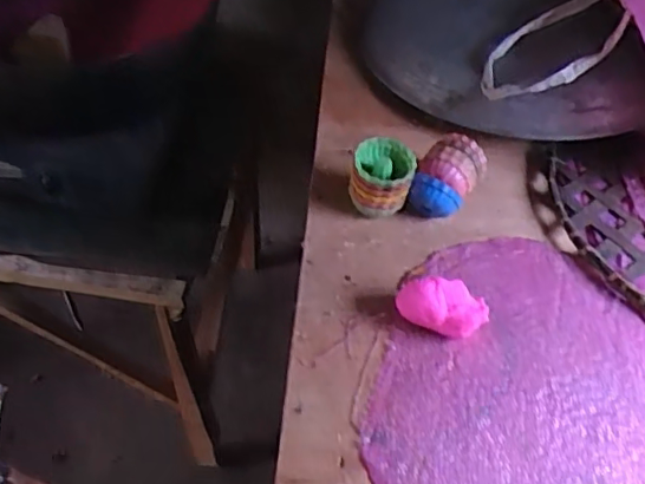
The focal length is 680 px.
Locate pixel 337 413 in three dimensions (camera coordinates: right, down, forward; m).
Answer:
(0.013, 0.150, 0.589)

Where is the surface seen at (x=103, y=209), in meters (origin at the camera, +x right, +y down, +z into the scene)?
(-0.338, -0.050, 1.042)

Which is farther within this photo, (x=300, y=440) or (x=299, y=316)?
(x=299, y=316)

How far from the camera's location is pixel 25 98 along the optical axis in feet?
2.999

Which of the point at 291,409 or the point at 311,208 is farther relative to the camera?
the point at 311,208

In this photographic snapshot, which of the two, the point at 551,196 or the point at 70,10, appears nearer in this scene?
the point at 551,196

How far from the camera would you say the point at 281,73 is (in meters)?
1.254

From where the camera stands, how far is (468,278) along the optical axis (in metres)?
0.685

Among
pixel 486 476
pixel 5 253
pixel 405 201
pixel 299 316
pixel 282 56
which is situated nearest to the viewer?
pixel 486 476

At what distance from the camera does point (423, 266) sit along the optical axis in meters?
0.695

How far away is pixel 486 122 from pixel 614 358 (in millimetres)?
310

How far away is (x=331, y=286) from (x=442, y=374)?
0.140 m

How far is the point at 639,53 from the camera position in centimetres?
71.1

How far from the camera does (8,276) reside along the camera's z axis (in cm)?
98.6

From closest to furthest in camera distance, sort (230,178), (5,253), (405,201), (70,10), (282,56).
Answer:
(405,201)
(5,253)
(70,10)
(282,56)
(230,178)

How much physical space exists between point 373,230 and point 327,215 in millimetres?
52

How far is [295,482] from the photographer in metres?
0.554

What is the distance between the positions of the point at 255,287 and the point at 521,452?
4.020ft

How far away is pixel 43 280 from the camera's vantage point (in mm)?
980

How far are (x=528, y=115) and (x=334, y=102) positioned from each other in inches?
9.31

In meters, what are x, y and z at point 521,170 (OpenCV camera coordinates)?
(0.236, -0.085, 0.799)

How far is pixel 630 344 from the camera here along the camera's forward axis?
65.1 centimetres

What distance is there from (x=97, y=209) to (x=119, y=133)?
0.136 meters
